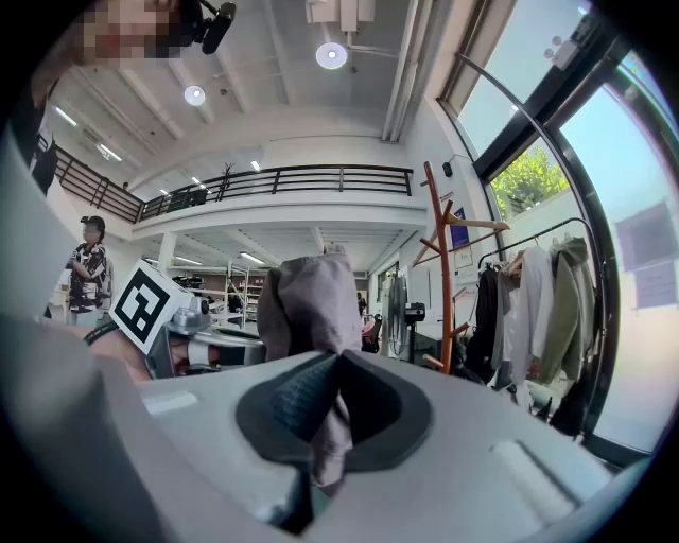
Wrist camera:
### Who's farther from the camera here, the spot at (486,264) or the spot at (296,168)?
the spot at (296,168)

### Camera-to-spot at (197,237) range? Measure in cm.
344 cm

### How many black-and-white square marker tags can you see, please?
One

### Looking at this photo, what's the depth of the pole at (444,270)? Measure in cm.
48 cm

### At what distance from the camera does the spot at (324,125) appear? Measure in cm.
283 cm

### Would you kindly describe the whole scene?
A gripper holds a greyish piece of fabric in a bright, high-ceilinged room with a railed upper level. On the right, clothes hang on a rack beside tall windows, near a wooden coat stand. A person in a patterned shirt stands in the background on the left, and part of another person is visible at the upper left.

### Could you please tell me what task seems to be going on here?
Picking up or handling a piece of fabric

